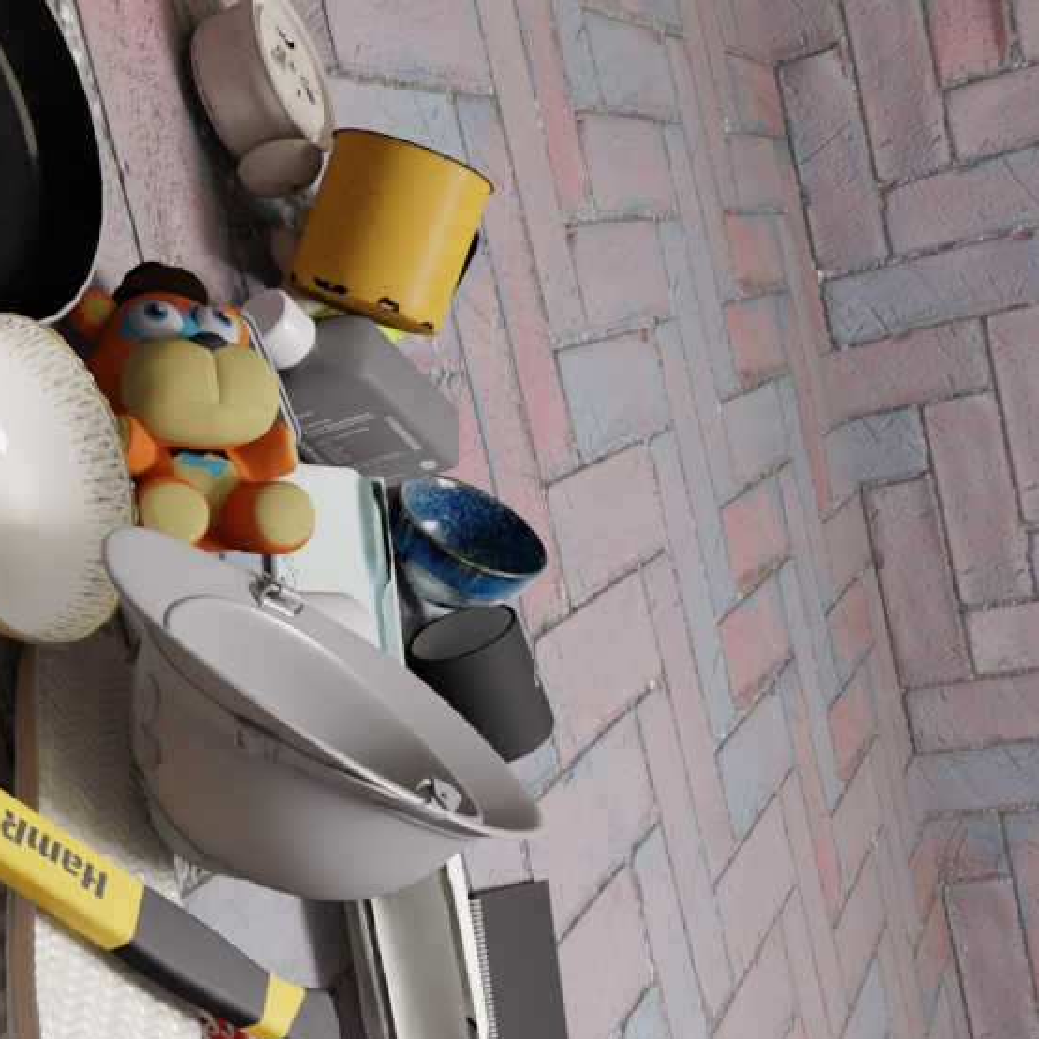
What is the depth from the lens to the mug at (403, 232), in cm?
102.5
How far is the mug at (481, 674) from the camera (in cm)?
119.1
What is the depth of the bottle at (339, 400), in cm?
104.2
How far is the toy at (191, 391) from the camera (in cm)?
86.2
